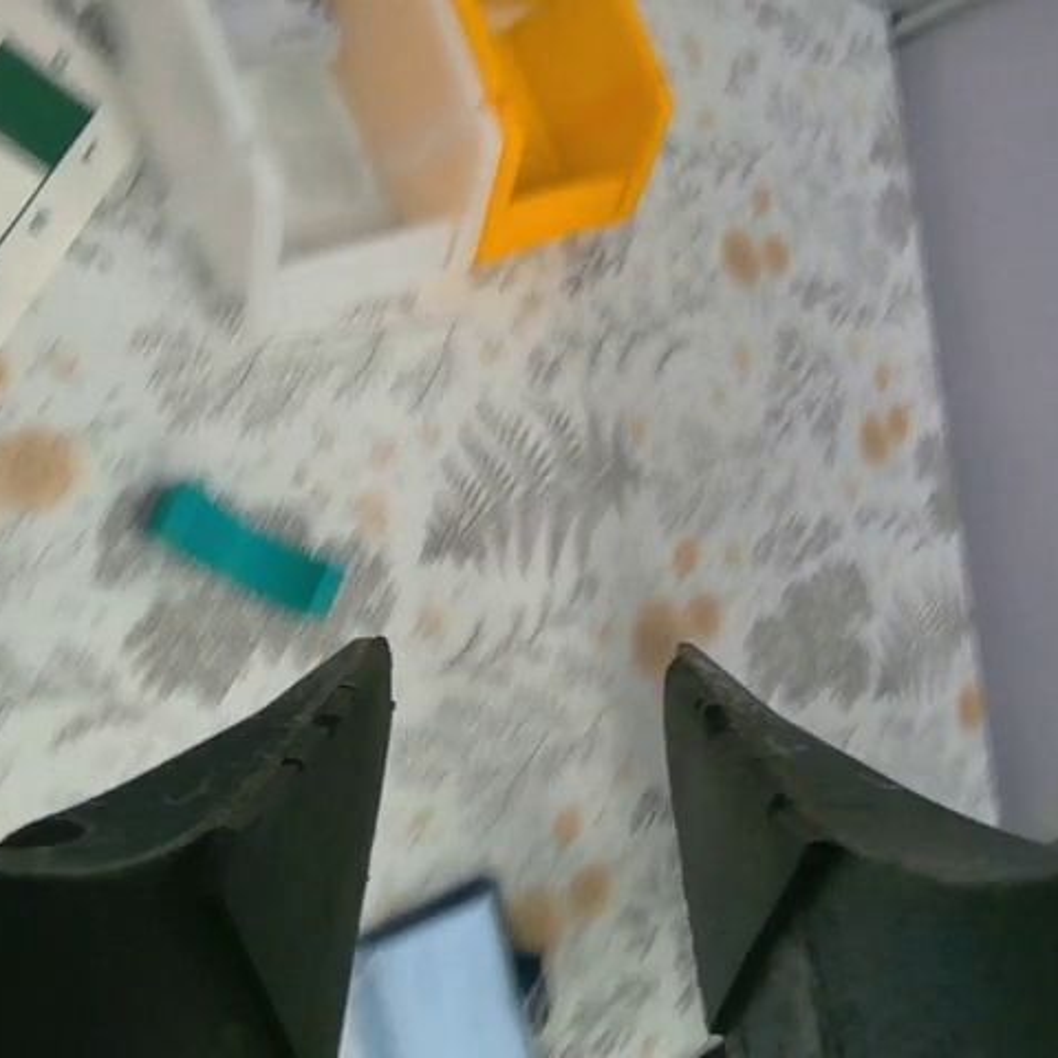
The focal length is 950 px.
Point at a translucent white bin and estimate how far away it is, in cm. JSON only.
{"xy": [327, 155], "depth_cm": 42.9}
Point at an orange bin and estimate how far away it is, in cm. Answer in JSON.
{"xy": [567, 65], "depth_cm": 49.1}
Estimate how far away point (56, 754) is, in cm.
33.9
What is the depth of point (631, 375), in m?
0.549
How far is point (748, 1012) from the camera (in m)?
0.081
